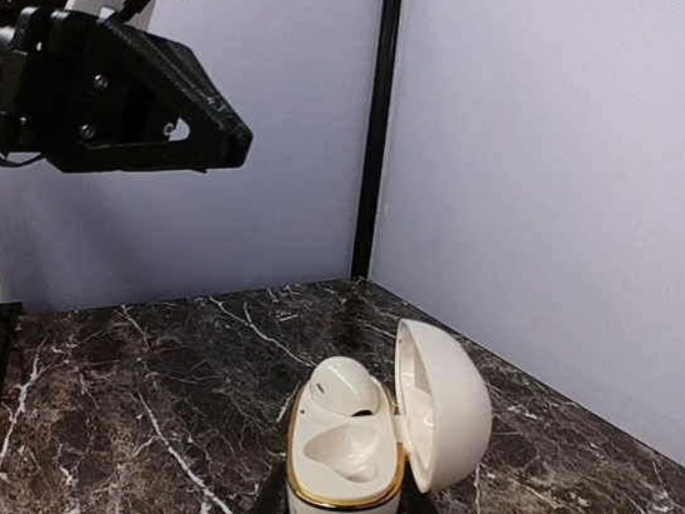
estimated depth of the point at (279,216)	85 centimetres
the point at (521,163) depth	63 centimetres
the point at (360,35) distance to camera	82 centimetres
